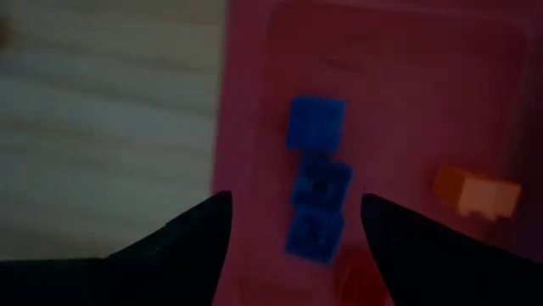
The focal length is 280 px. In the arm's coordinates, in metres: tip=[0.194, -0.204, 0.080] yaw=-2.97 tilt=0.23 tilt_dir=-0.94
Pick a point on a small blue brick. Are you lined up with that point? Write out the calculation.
Small blue brick: at (316, 122)
Spot straight below the gripper: (301, 168)
Error right in the picture ≈ 0.008 m
Error up in the picture ≈ 0.028 m
Picture right, in the arm's axes = (cos(yaw), sin(yaw)) = (cos(-2.97), sin(-2.97)) = (-0.985, -0.171)
Picture up, in the arm's axes = (-sin(yaw), cos(yaw)) = (0.171, -0.985)
Move = error right × picture right + error up × picture up = 0.008 × (-0.985, -0.171) + 0.028 × (0.171, -0.985) = (-0.003, -0.029) m
New position = tip + move = (0.194, -0.204) + (-0.003, -0.029) = (0.191, -0.233) m
Distance to move = √((-0.003)² + (-0.029)²) = 0.029 m
Lined up (within 0.02 m)? 0.029 ≥ 0.02, so no
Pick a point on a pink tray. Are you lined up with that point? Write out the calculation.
Pink tray: at (421, 63)
Spot straight below the gripper: (301, 168)
Error right in the picture ≈ 0.076 m
Error up in the picture ≈ 0.066 m
Picture right, in the arm's axes = (cos(yaw), sin(yaw)) = (cos(-2.97), sin(-2.97)) = (-0.985, -0.171)
Picture up, in the arm's axes = (-sin(yaw), cos(yaw)) = (0.171, -0.985)
Move = error right × picture right + error up × picture up = 0.076 × (-0.985, -0.171) + 0.066 × (0.171, -0.985) = (-0.064, -0.078) m
New position = tip + move = (0.194, -0.204) + (-0.064, -0.078) = (0.130, -0.282) m
Distance to move = √((-0.064)² + (-0.078)²) = 0.101 m
Lined up (within 0.02 m)? 0.101 ≥ 0.02, so no
